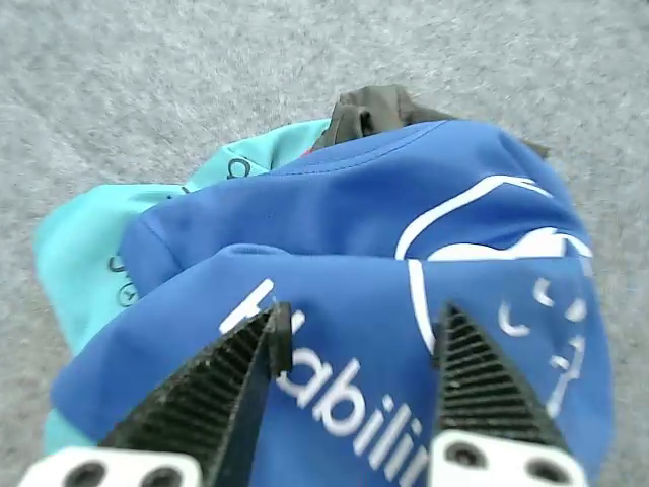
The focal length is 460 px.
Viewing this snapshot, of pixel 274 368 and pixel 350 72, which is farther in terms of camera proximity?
pixel 350 72

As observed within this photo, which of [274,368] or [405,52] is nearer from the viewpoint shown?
[274,368]

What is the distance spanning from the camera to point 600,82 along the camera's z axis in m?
0.278

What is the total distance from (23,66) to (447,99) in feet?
0.794

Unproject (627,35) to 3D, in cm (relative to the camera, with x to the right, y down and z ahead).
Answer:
(19.4, -12.6, 28.5)

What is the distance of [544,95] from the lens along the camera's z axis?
27.4 cm

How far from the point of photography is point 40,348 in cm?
24.3

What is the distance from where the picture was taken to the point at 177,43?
0.875ft

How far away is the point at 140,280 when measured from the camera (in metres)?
0.214

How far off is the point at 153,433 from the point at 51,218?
0.612ft

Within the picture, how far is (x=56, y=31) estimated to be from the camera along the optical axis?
26.4 centimetres

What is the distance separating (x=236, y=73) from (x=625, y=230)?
240mm

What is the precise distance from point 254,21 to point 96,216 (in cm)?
14.4

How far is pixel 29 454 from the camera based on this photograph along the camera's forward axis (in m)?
0.236

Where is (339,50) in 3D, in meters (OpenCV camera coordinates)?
(0.015, -0.110, 0.271)

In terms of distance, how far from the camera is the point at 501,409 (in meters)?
0.087

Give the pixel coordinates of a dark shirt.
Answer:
(369, 107)
